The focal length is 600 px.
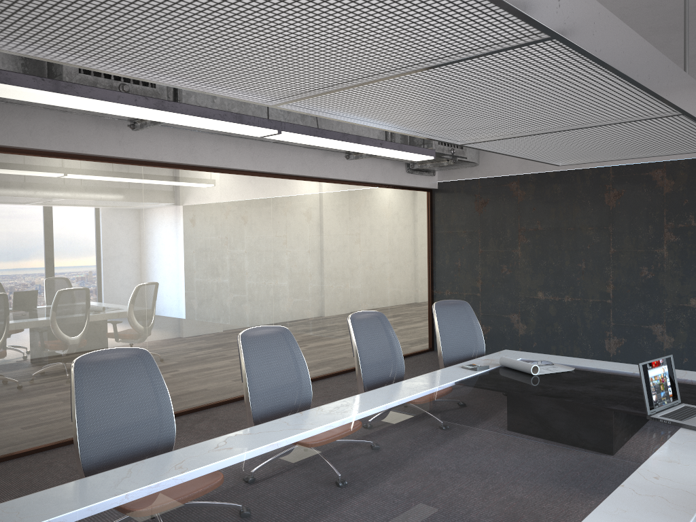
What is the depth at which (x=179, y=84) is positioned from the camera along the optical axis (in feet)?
7.84

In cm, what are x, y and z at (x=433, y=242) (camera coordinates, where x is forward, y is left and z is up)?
(907, -128, 27)

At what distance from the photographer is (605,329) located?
7.43 m

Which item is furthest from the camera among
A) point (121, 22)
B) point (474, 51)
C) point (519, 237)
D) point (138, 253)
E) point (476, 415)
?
point (519, 237)

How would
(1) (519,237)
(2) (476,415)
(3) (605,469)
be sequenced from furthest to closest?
1. (1) (519,237)
2. (2) (476,415)
3. (3) (605,469)

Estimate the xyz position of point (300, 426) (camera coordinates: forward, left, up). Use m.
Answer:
(3.00, 0.24, -0.83)

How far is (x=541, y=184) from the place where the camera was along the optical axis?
26.0 ft

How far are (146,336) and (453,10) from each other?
4.68m

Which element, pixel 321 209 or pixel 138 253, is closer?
pixel 138 253

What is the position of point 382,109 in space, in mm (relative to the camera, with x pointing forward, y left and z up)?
(2952, -168, 744)

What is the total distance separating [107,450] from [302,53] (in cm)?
194

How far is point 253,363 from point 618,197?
5581 mm

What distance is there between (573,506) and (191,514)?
1.31 metres

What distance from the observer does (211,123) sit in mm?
3912

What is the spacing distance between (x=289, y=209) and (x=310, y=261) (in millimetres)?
695

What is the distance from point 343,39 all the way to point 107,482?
1.86 meters

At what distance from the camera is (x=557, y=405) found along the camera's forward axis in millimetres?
3324

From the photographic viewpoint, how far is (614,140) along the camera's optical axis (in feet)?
13.2

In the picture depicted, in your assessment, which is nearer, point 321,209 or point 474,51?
point 474,51

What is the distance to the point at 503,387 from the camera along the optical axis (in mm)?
3740

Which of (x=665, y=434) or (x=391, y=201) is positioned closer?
(x=665, y=434)

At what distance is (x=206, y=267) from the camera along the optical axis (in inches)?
240

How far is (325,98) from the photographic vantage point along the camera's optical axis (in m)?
2.72
